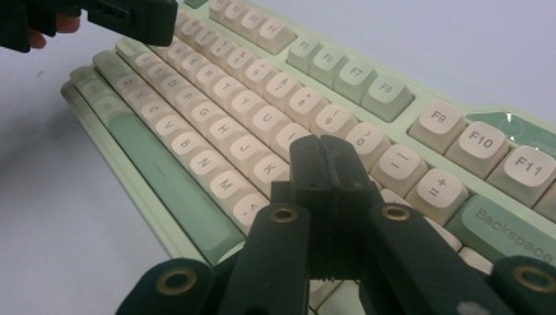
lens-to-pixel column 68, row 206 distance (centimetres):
21
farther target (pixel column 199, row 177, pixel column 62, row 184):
pixel column 62, row 184
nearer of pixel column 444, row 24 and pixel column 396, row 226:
pixel column 396, row 226
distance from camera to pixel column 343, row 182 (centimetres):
8
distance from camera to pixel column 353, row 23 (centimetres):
25
